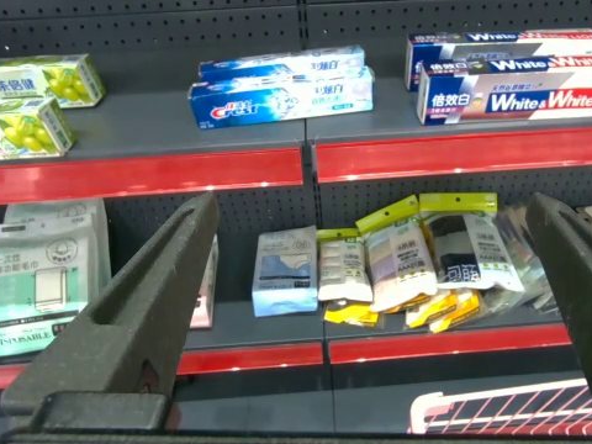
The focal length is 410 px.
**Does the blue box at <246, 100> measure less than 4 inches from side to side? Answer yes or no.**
yes

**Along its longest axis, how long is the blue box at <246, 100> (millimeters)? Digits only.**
193

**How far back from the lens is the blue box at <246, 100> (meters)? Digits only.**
0.436

